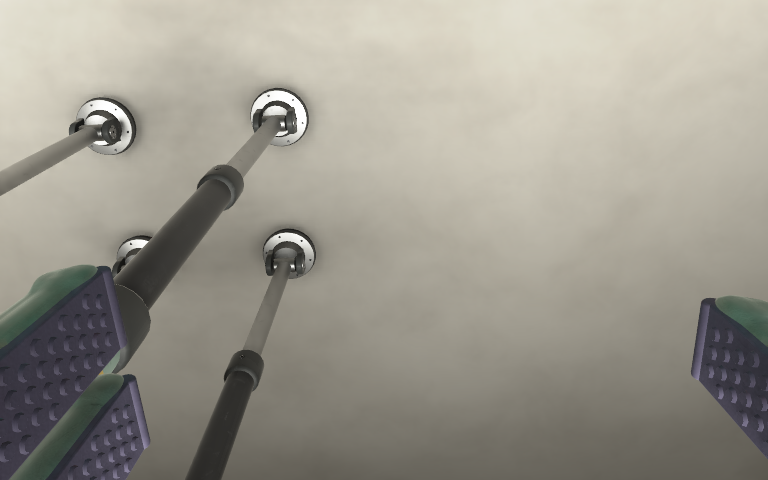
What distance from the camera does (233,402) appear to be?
69.5cm

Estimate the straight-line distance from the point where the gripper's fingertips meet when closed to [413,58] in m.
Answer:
0.923

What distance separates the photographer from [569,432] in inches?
50.72

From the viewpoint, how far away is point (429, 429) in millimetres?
1289

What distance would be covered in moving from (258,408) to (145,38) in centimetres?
74.9

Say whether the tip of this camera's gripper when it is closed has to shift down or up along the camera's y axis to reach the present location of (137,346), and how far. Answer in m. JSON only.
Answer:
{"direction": "down", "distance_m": 0.048}

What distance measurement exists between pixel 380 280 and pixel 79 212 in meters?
0.565

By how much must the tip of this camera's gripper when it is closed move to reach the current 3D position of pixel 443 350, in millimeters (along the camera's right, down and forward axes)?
(113, 198, 1081)

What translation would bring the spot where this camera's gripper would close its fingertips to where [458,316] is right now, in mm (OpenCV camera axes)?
(140, 126, 1051)

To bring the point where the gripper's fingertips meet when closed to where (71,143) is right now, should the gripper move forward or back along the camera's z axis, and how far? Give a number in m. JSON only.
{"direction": "forward", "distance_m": 0.766}

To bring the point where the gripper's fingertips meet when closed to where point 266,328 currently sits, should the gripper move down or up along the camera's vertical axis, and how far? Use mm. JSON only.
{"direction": "down", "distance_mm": 103}

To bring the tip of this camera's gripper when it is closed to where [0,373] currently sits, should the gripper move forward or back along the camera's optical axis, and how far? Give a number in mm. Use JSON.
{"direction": "back", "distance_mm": 40}

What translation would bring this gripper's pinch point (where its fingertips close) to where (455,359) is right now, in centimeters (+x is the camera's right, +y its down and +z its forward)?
(13.8, 21.7, 108.9)

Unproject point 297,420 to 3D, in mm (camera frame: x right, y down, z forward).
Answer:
(-183, 382, 1283)

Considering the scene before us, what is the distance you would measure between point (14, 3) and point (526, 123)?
0.854 meters

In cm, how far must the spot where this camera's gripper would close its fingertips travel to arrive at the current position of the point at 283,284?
88.1

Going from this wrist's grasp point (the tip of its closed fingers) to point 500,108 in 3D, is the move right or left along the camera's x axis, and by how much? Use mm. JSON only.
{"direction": "right", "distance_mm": 191}

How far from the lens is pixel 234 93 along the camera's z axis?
1.020 metres

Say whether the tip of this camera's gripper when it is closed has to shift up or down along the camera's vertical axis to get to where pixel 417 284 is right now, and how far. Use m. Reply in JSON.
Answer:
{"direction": "down", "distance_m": 0.062}

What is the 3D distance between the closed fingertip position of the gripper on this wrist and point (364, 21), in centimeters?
92.3
